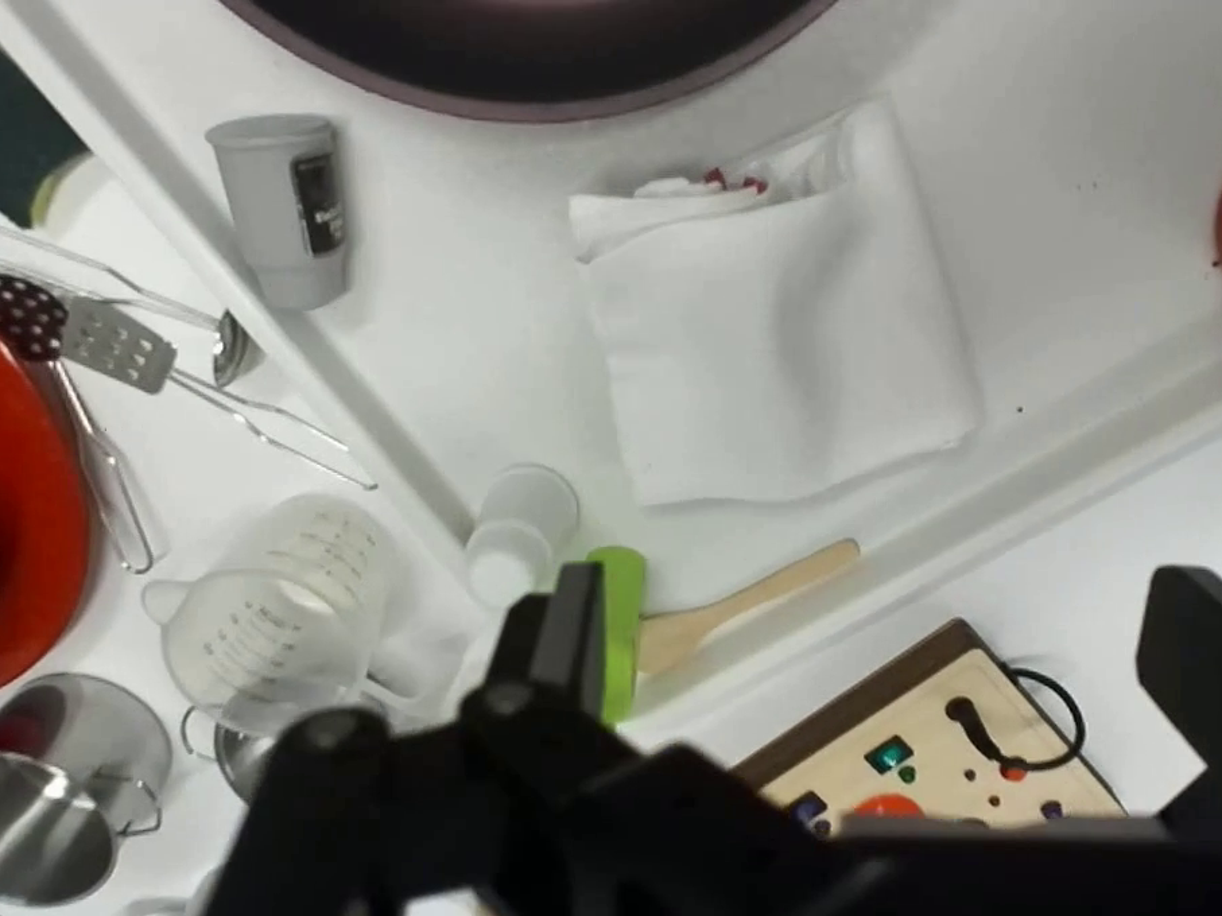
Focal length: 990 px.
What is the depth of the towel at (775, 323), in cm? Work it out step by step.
True span ≈ 14.9 cm
Edge pixels: (607, 379), (948, 268)
Span in the image = sqrt((948 - 607)^2 + (379 - 268)^2) = 359 px
Depth = focal length * true span / span in the image = 990 * 14.9 / 359 = 41.1 cm
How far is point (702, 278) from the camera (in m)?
0.365
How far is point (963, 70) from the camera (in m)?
0.391
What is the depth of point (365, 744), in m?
0.107
